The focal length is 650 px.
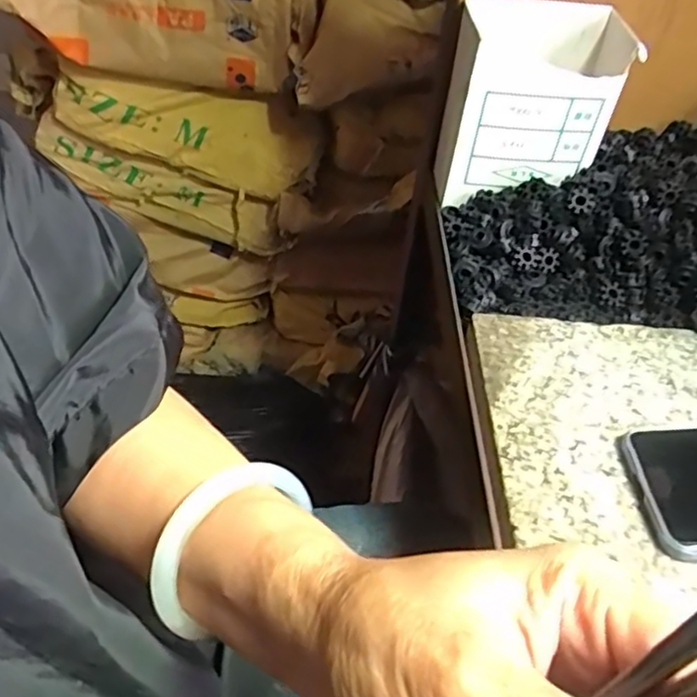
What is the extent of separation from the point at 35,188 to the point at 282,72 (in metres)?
0.767

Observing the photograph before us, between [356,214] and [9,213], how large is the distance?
3.003 ft

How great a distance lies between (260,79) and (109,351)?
0.815 m

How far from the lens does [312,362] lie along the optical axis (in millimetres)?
1368

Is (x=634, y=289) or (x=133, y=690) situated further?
(x=634, y=289)

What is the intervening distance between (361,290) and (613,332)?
876 millimetres

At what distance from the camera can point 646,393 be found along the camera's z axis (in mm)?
405

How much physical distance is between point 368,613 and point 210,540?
0.078 metres

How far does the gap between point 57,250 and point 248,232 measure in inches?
36.28

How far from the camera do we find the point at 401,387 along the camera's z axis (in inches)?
33.33

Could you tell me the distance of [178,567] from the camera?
234 mm

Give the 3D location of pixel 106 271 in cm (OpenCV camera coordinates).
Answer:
(-11.6, -3.7, 30.3)

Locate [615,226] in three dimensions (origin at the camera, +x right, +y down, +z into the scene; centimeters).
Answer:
(19.9, -9.2, 49.2)

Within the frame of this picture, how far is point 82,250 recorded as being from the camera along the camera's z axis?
0.290 meters

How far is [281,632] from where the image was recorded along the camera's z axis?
199mm

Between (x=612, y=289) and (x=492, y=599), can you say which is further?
(x=612, y=289)

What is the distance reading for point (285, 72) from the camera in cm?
94.9

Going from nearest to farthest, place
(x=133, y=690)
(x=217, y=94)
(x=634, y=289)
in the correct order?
(x=133, y=690), (x=634, y=289), (x=217, y=94)

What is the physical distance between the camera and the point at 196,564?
229mm

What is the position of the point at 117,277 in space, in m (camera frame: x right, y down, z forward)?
(-0.113, -0.035, 0.309)

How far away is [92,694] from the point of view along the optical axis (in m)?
0.224

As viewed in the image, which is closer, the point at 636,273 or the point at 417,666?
the point at 417,666

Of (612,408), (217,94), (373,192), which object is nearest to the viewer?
(612,408)
